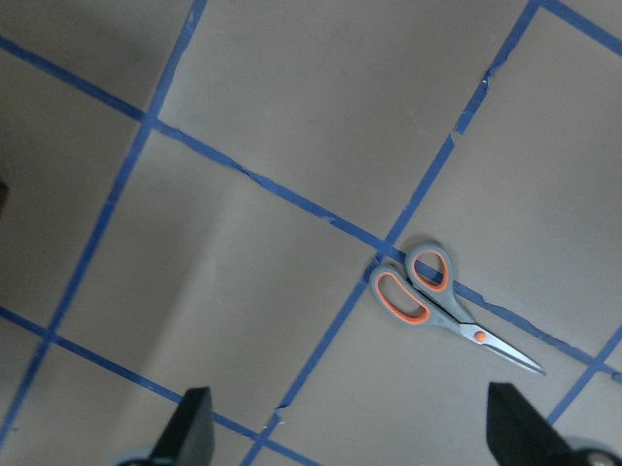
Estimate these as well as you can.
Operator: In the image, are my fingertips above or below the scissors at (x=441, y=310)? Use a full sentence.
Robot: In the image, the fingertips are below the scissors at (x=441, y=310).
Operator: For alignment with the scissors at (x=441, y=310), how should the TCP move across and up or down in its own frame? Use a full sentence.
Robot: Aligning the claw with the scissors at (x=441, y=310) in the gripper's own frame takes 107 millimeters to the right and 43 millimeters down.
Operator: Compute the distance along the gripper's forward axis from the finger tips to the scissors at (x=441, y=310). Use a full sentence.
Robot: The forward offset of the scissors at (x=441, y=310) from the gripper's fingertips along the approach axis is 260 millimeters.
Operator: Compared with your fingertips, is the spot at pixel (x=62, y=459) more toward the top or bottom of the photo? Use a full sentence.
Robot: The spot at pixel (x=62, y=459) is closer to the bottom edge than the fingertips.
